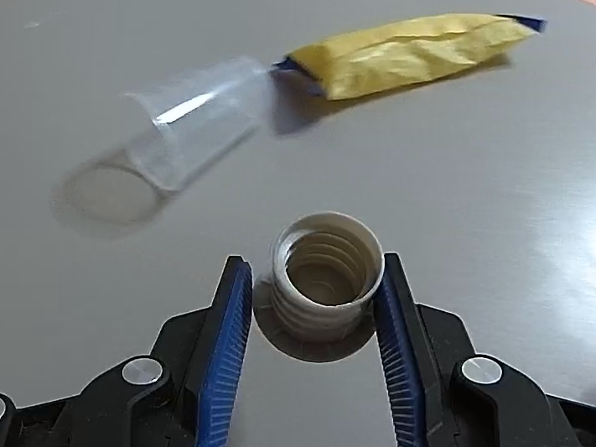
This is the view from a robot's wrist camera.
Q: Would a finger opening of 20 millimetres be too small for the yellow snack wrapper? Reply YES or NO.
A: YES
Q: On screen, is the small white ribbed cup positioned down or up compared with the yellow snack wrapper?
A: Down
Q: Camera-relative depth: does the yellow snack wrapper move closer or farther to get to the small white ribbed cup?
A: Closer
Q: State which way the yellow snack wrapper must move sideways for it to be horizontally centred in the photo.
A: Left
